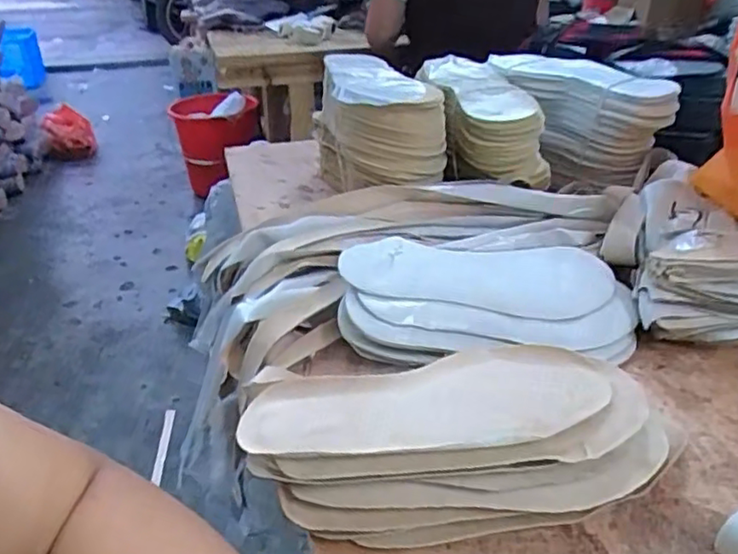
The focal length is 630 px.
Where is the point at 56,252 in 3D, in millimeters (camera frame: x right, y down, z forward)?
(-1118, -87, 2260)

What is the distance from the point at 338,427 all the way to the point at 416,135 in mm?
353

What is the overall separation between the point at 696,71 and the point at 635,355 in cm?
46.7

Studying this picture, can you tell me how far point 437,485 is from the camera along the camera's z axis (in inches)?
14.69

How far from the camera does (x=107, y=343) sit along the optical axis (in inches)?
69.93

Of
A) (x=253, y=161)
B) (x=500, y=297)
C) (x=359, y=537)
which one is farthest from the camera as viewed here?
(x=253, y=161)

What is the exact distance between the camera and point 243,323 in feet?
1.794

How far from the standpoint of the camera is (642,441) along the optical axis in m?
0.399

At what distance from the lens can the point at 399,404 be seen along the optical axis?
41.4 centimetres

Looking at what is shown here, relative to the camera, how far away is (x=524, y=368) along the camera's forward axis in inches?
17.28

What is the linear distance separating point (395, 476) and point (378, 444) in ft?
0.067

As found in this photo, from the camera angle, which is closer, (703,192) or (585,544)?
(585,544)

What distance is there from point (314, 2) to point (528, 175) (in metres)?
1.650

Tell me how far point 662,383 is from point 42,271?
2.174 m

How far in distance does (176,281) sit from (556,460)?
1.755 meters

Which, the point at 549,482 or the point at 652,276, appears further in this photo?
the point at 652,276

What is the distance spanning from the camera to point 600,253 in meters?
0.588

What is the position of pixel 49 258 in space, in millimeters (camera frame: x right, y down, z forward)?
(-1136, -65, 2241)

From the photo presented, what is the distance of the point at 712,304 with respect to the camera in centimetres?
50.2

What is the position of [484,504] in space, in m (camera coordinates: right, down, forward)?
(0.068, 0.134, 0.371)

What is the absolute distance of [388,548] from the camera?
36.7cm

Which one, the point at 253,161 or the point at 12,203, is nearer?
the point at 253,161

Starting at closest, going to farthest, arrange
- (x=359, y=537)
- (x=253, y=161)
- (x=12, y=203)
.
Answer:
(x=359, y=537) < (x=253, y=161) < (x=12, y=203)
